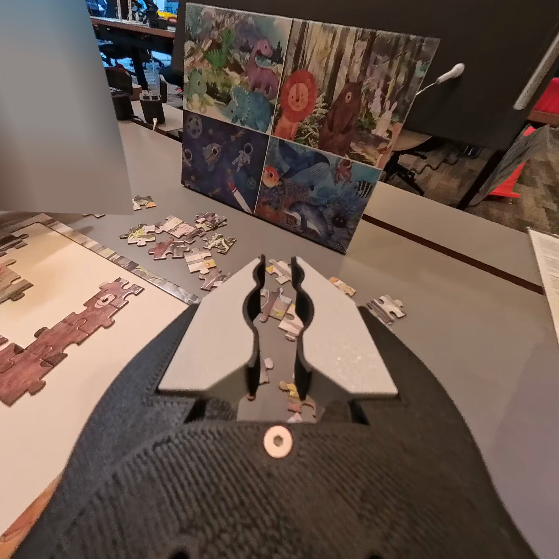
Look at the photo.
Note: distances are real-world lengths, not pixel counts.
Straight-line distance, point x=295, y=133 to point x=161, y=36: 255.9 centimeters.
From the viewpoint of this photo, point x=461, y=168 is 274.0 centimeters away.
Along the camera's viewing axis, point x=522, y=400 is 21.1 centimeters out.
